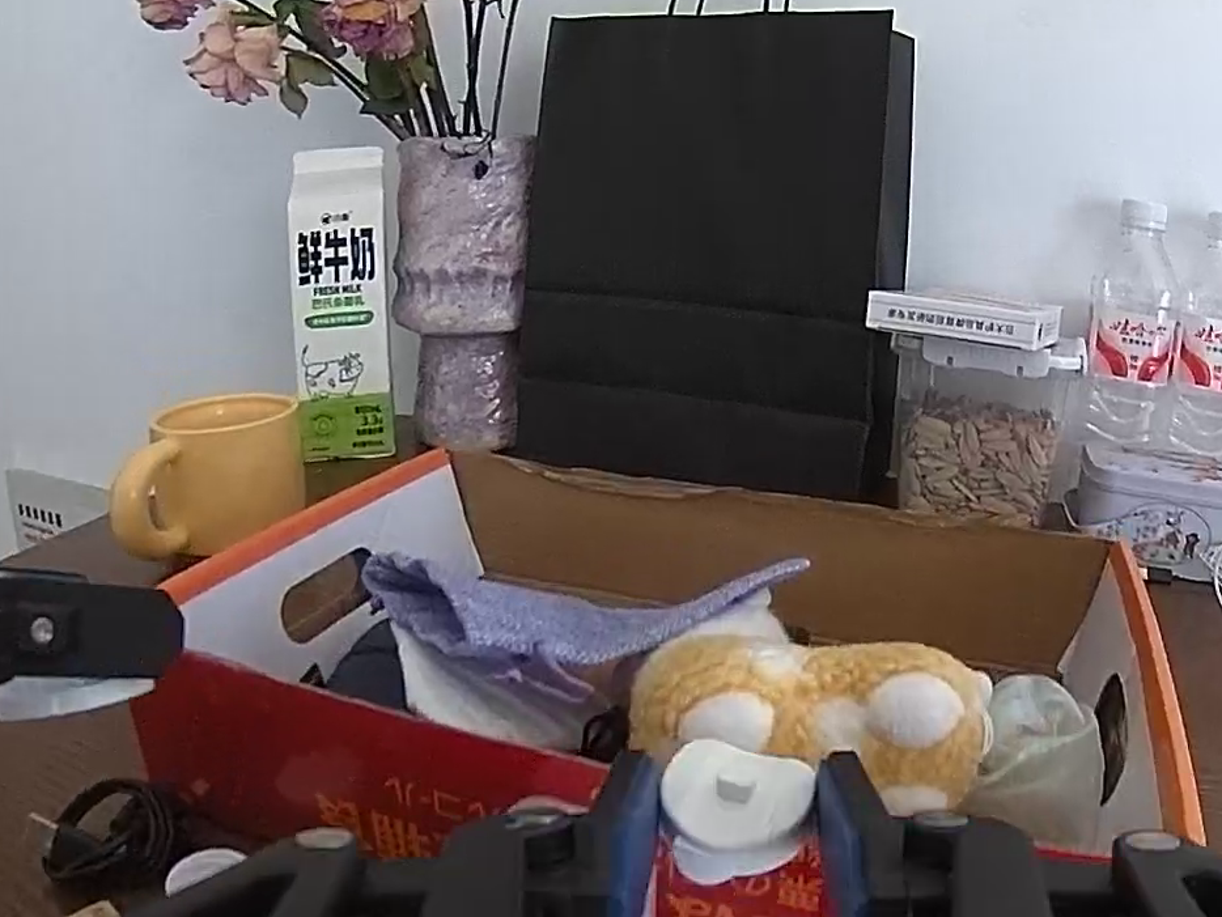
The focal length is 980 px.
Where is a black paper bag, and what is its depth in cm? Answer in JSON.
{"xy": [724, 165], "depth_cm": 59.8}
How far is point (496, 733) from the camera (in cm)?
27.6
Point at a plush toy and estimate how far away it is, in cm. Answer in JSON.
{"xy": [906, 708], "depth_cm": 25.1}
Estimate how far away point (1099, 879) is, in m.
0.092
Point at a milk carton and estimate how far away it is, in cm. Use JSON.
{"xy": [339, 189], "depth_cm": 63.5}
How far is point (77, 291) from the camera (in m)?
0.972
